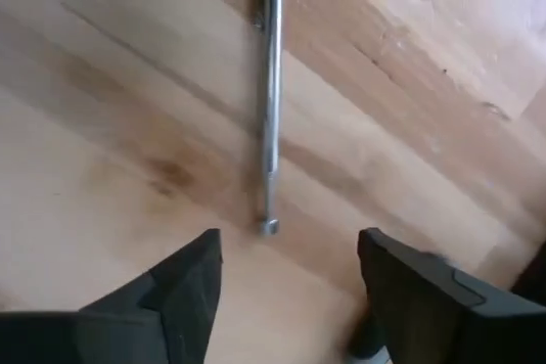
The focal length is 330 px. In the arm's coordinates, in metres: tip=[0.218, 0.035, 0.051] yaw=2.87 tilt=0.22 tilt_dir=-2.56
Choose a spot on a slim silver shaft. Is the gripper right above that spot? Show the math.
Slim silver shaft: pixel (273, 16)
Spot straight below the gripper: (265, 196)
Offset right in the picture ≈ 0.004 m
Offset up in the picture ≈ 0.087 m
Picture right, in the arm's axes = (cos(yaw), sin(yaw)) = (cos(2.87), sin(2.87)) = (-0.963, 0.268)
Picture up, in the arm's axes = (-sin(yaw), cos(yaw)) = (-0.268, -0.963)
Move = offset right · picture right + offset up · picture up = 0.004 · (-0.963, 0.268) + 0.087 · (-0.268, -0.963) = (-0.027, -0.083) m
Target = tip + move = (0.218, 0.035) + (-0.027, -0.083) = (0.191, -0.048) m
Length of the move = √((-0.027)² + (-0.083)²) = 0.087 m
Lined up (within 0.02 m)? 0.087 ≥ 0.02, so no
